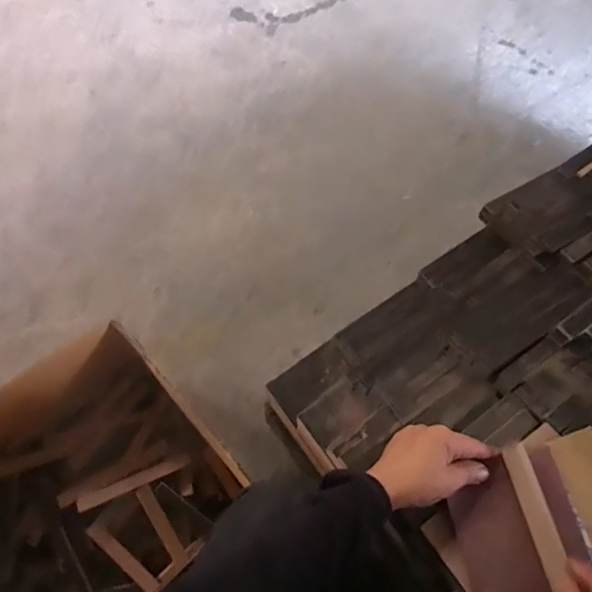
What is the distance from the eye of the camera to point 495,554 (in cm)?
44.0

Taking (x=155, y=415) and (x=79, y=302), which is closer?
(x=155, y=415)

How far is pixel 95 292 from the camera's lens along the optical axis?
114.3cm

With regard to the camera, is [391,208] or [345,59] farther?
[345,59]

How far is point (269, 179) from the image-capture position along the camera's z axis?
129.5cm

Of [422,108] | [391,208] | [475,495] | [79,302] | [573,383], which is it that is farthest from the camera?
[422,108]

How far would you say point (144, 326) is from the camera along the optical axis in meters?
1.103

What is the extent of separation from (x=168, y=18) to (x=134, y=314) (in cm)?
111.3

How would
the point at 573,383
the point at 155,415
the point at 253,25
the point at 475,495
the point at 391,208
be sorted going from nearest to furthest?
the point at 475,495 → the point at 573,383 → the point at 155,415 → the point at 391,208 → the point at 253,25

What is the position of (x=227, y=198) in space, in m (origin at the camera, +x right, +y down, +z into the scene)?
(-0.180, -0.255, 1.263)

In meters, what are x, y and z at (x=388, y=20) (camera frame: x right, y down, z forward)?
(0.311, -0.924, 1.623)

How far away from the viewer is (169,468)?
811 millimetres

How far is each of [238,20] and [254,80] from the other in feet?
1.030

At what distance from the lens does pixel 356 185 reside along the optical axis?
1305 mm

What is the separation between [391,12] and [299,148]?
2.230ft

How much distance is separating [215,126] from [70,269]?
56.8 cm

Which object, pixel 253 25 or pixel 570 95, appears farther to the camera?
pixel 253 25

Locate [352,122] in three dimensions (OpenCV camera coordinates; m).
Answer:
(0.164, -0.508, 1.418)

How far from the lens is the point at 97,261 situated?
118.0 cm

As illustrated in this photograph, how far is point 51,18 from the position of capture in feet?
5.299

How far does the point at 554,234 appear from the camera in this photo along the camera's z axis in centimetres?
63.9

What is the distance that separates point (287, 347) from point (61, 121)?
3.154 feet

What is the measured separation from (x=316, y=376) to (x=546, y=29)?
1534mm
